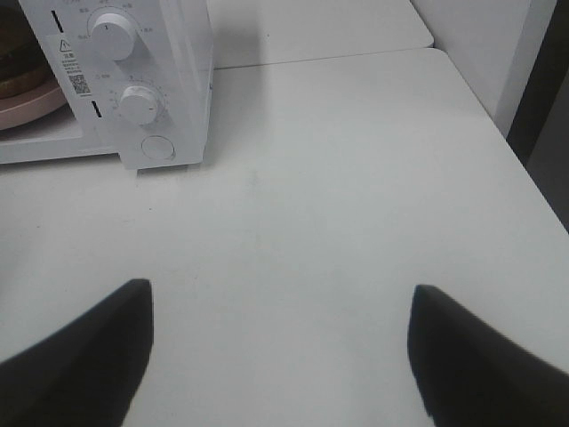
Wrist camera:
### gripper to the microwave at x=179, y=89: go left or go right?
left

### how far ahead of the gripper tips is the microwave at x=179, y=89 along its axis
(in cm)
around 35.7 cm

